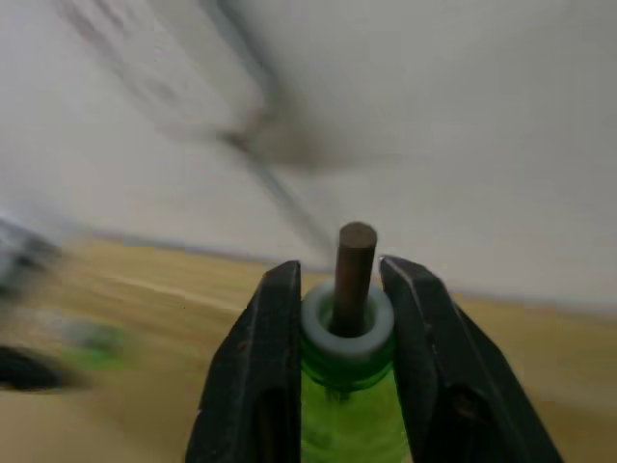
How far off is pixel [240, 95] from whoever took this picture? 16.9 centimetres
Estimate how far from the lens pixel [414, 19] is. 14.6 centimetres
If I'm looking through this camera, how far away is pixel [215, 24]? 15.0 centimetres
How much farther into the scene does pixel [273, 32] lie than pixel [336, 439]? 8.1 centimetres
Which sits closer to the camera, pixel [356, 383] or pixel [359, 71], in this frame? pixel [356, 383]
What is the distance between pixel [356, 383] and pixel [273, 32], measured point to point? 16.0 centimetres
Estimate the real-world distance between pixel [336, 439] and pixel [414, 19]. 14.9 centimetres
